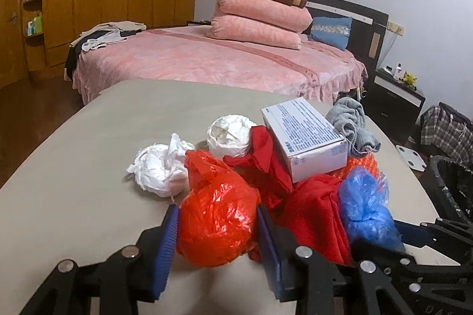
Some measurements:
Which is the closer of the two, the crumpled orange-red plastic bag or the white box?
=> In the comparison between the crumpled orange-red plastic bag and the white box, the closer to the camera is the crumpled orange-red plastic bag.
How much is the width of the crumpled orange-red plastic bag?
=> The estimated width of the crumpled orange-red plastic bag is 4.1 centimetres.
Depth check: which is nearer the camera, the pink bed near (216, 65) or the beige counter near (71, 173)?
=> Checking the pink bed against the beige counter, the one with less depth is the beige counter.
